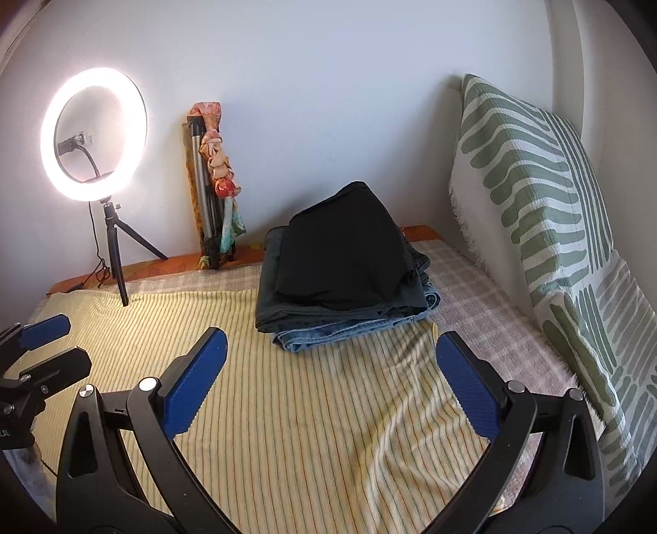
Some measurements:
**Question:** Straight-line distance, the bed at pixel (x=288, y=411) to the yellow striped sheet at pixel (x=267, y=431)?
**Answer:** 1.4 inches

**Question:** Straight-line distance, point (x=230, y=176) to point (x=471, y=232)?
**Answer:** 19.8 inches

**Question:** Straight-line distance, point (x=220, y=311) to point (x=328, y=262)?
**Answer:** 7.9 inches

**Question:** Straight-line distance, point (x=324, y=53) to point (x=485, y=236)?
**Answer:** 19.7 inches

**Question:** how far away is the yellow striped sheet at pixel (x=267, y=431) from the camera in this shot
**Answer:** 9.0 inches

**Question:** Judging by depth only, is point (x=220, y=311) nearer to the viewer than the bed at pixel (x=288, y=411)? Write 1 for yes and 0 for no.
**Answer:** 0

